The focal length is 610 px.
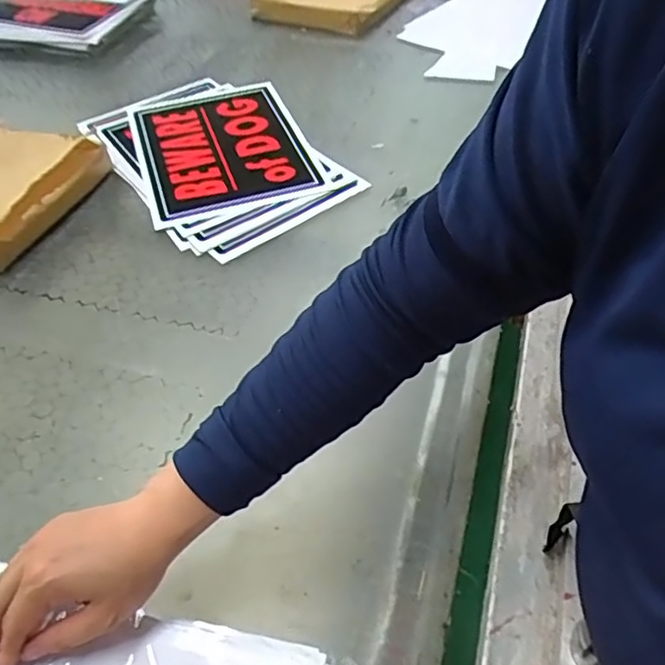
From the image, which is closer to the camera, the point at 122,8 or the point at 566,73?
the point at 566,73

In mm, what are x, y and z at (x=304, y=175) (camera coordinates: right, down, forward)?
(-40, -222, 877)

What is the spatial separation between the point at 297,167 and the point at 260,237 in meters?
0.158

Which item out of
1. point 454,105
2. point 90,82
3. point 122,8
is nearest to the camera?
point 454,105

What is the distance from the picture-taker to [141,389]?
0.625m

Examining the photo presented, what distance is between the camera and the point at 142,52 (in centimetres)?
120.0

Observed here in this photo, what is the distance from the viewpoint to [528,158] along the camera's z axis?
0.936ft

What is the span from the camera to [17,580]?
0.381m

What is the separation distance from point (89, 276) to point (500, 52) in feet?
2.880

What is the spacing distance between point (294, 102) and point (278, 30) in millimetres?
337

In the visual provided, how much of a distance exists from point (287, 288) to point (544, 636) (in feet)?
1.467

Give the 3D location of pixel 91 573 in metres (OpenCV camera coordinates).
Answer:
(-0.155, 0.156, 0.386)

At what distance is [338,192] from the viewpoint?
2.802ft

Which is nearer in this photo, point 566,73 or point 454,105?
point 566,73

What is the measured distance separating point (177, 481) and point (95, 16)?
1183mm

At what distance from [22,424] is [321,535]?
321 millimetres

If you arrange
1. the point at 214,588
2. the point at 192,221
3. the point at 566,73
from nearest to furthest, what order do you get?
the point at 566,73
the point at 214,588
the point at 192,221

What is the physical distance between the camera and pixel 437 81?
1.081 meters

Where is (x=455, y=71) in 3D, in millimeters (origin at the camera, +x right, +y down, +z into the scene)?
(223, -476, 1141)

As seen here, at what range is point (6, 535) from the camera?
0.517 meters

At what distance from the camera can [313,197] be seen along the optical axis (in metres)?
0.848

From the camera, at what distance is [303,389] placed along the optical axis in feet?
1.341
